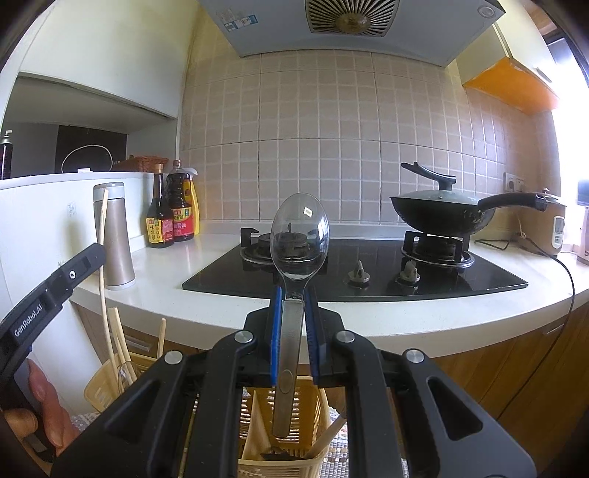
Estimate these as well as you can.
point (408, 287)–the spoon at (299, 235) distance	32 centimeters
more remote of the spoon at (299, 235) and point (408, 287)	point (408, 287)
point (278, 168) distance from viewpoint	80 centimeters
